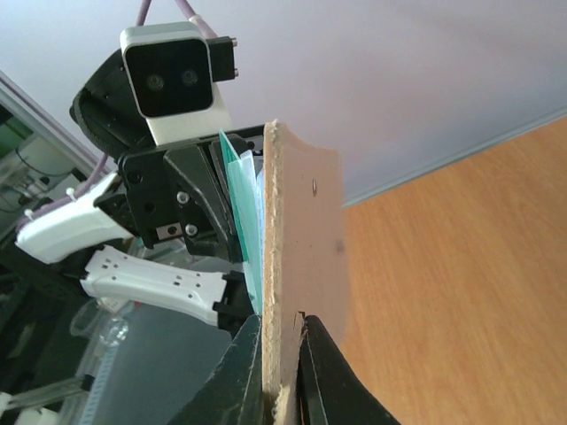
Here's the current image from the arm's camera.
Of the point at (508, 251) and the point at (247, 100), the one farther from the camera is the point at (247, 100).
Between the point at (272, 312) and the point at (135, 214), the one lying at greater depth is the point at (135, 214).
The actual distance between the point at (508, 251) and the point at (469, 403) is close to 21 cm.
